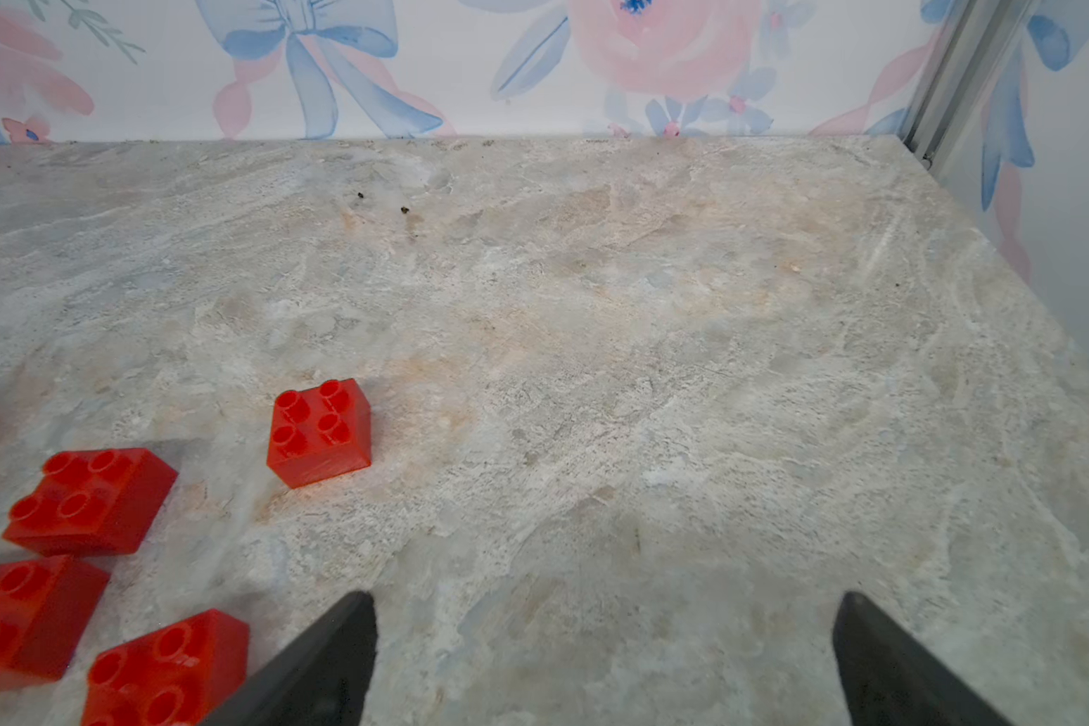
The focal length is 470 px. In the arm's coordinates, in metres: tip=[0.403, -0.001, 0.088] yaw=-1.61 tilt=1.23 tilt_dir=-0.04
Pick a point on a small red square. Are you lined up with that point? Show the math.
Small red square: pixel (321, 419)
Spot straight below the gripper: (614, 702)
Offset right in the image ≈ -0.119 m
Offset up in the image ≈ 0.081 m
Image right, in the arm's axes = (cos(yaw), sin(yaw)) = (cos(-1.61), sin(-1.61)) = (-0.039, -0.999)
Image up, in the arm's axes = (-sin(yaw), cos(yaw)) = (0.999, -0.039)
Move = offset right × image right + offset up × image up = -0.119 × (-0.039, -0.999) + 0.081 × (0.999, -0.039) = (0.086, 0.116) m
New position = tip + move = (0.403, -0.001) + (0.086, 0.116) = (0.489, 0.115) m
Length of the move = √(0.086² + 0.116²) = 0.144 m
Lined up (within 0.02 m)? 0.144 ≥ 0.02, so no
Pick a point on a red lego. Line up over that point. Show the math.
Red lego: pixel (96, 501)
Spot straight below the gripper: (614, 702)
Offset right in the image ≈ -0.186 m
Offset up in the image ≈ 0.049 m
Image right, in the arm's axes = (cos(yaw), sin(yaw)) = (cos(-1.61), sin(-1.61)) = (-0.039, -0.999)
Image up, in the arm's axes = (-sin(yaw), cos(yaw)) = (0.999, -0.039)
Move = offset right × image right + offset up × image up = -0.186 × (-0.039, -0.999) + 0.049 × (0.999, -0.039) = (0.056, 0.184) m
New position = tip + move = (0.403, -0.001) + (0.056, 0.184) = (0.459, 0.183) m
Length of the move = √(0.056² + 0.184²) = 0.192 m
Lined up to begin with (within 0.02 m)? 0.192 ≥ 0.02, so no
